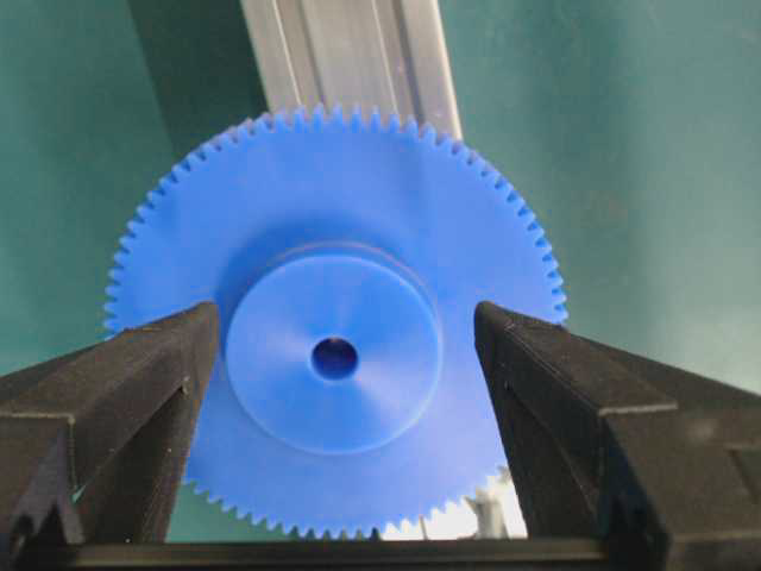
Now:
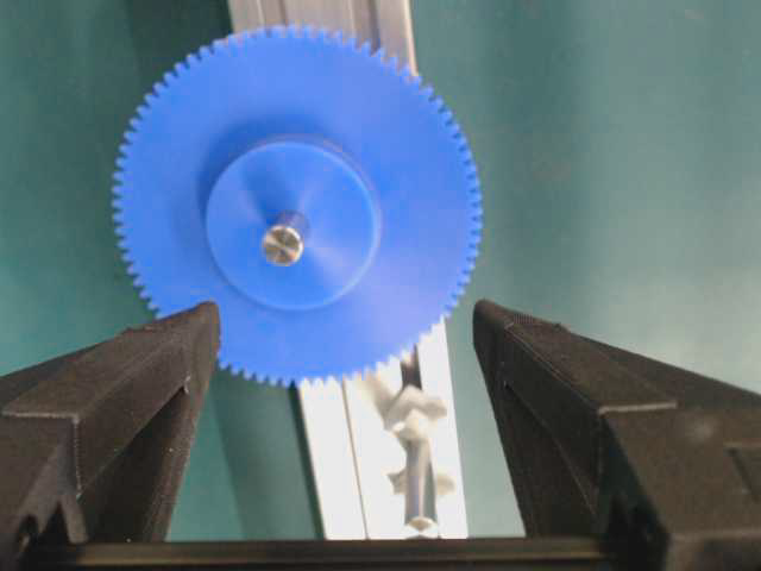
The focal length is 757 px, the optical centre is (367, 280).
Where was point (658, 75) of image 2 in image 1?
[716, 103]
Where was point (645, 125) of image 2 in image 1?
[705, 156]
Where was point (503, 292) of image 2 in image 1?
hidden
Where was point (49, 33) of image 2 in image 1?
[73, 116]
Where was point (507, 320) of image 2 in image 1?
on the gripper
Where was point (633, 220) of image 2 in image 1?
[699, 256]
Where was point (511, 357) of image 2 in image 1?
on the gripper
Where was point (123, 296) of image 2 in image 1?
hidden
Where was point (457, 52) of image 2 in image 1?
[498, 98]
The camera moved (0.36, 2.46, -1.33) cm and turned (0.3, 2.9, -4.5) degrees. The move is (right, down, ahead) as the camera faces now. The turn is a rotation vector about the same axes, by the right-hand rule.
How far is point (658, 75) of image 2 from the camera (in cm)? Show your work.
Same point in image 1: (716, 103)
Lens distortion: small
With the camera's turn undone = (716, 103) rotated by (-0.3, -2.9, 4.5) degrees = (682, 137)
Parallax in y = 137 − 75 = 62 px
Pixels from centre = 137 − 280 = -143 px
Depth = (focal length × move down − pixels from centre × move ahead) / parallax = (757 × 2.46 − (-143) × (-1.33)) / 62 = (1862.22 − 190.19) / 62 = 1672.03 / 62 = 27.0 cm
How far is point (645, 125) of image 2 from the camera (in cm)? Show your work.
Same point in image 1: (705, 156)
Lens distortion: small
With the camera's turn undone = (705, 156) rotated by (-0.3, -2.9, 4.5) degrees = (668, 187)
Parallax in y = 187 − 125 = 62 px
Pixels from centre = 187 − 280 = -93 px
Depth = (focal length × move down − pixels from centre × move ahead) / parallax = (757 × 2.46 − (-93) × (-1.33)) / 62 = (1862.22 − 123.69) / 62 = 1738.53 / 62 = 28.0 cm
